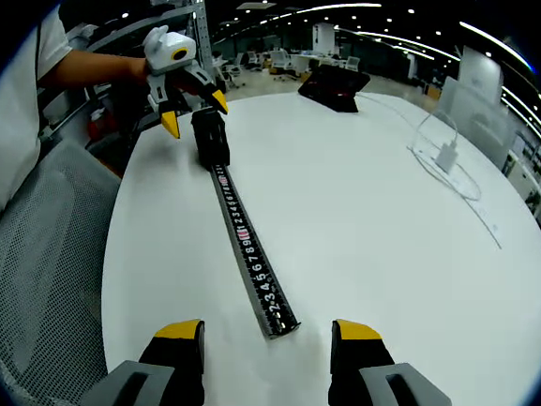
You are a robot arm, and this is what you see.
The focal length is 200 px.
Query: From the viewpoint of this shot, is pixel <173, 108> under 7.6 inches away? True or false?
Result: false
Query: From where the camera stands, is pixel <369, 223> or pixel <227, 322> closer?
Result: pixel <227, 322>
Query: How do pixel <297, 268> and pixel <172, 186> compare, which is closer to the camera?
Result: pixel <297, 268>
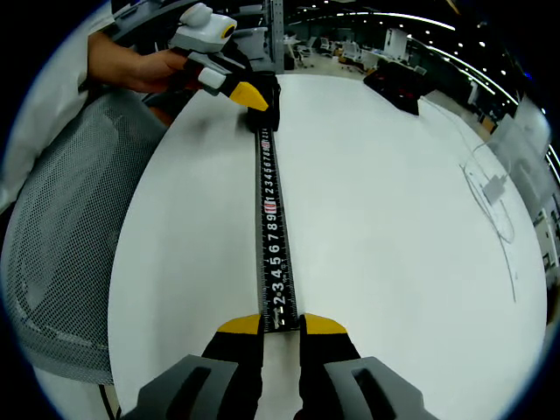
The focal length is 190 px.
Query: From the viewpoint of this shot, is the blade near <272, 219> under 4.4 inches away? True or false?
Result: false
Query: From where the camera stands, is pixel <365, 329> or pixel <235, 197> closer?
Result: pixel <365, 329>
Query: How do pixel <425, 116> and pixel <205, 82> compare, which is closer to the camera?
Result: pixel <205, 82>
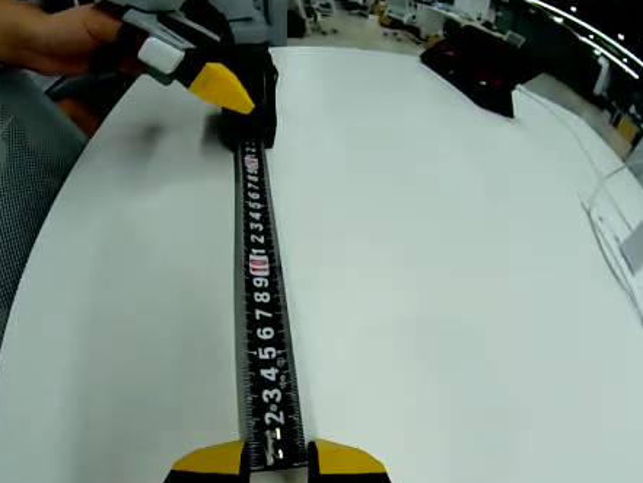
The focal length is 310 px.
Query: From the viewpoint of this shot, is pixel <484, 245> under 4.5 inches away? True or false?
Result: false
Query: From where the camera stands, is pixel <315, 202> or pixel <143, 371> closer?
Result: pixel <143, 371>
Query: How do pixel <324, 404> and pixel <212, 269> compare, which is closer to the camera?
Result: pixel <324, 404>
